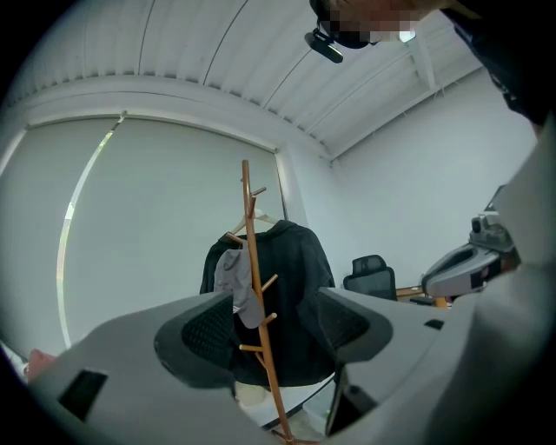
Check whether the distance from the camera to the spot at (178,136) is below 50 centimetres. no
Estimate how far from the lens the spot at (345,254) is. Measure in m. 1.370
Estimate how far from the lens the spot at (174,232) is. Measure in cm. 73.0
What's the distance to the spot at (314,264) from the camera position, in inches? 16.6
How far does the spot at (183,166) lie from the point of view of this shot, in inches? 35.8
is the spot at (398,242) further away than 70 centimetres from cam yes
